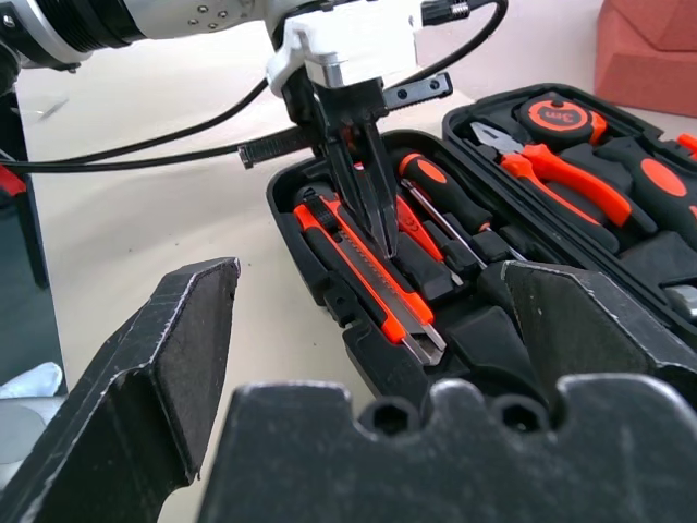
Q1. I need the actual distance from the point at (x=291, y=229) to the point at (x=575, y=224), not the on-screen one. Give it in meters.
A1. The direct distance between the point at (x=291, y=229) and the point at (x=575, y=224) works out to 0.174 meters.

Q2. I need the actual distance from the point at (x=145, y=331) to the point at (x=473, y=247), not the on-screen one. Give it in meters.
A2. The direct distance between the point at (x=145, y=331) and the point at (x=473, y=247) works out to 0.228 meters.

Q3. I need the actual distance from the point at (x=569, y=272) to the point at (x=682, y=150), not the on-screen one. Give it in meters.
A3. The direct distance between the point at (x=569, y=272) and the point at (x=682, y=150) works out to 0.314 meters.

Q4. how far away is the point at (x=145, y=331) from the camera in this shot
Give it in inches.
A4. In this image, the depth of the point at (x=145, y=331) is roughly 2.5 inches.

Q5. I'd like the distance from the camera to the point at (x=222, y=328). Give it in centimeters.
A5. From where the picture was taken, the point at (x=222, y=328) is about 9.1 centimeters away.

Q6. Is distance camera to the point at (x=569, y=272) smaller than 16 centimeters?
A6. Yes.

